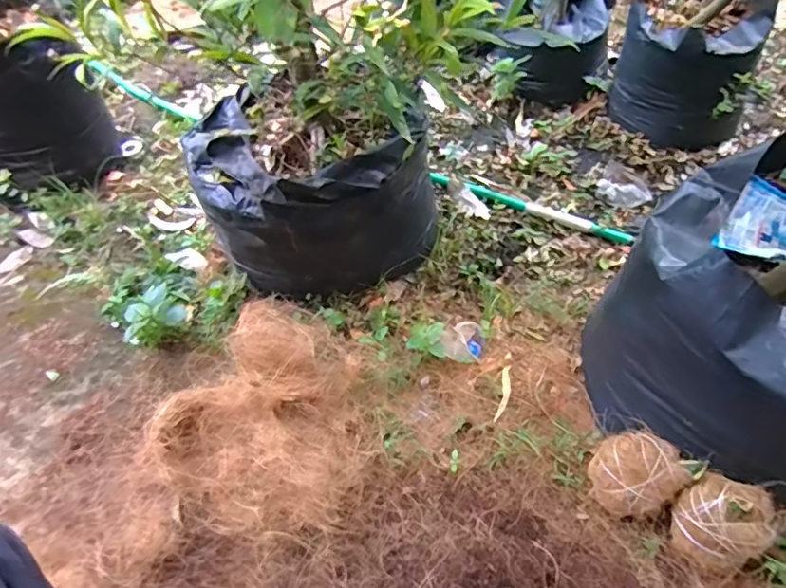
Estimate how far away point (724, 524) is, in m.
0.545
